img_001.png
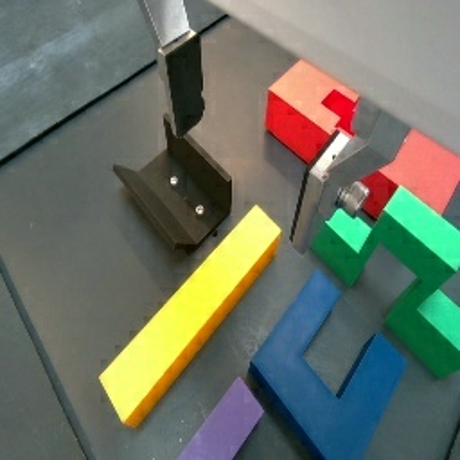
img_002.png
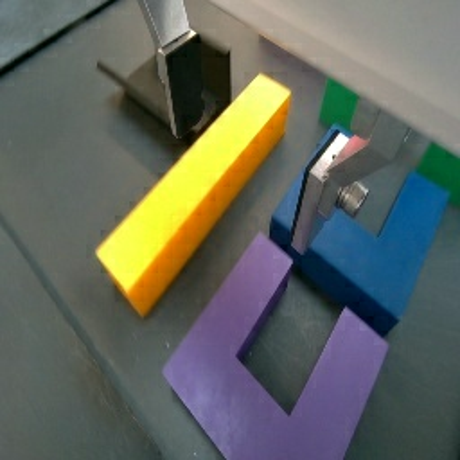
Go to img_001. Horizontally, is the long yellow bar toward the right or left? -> Left
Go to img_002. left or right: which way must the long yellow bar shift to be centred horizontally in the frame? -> Right
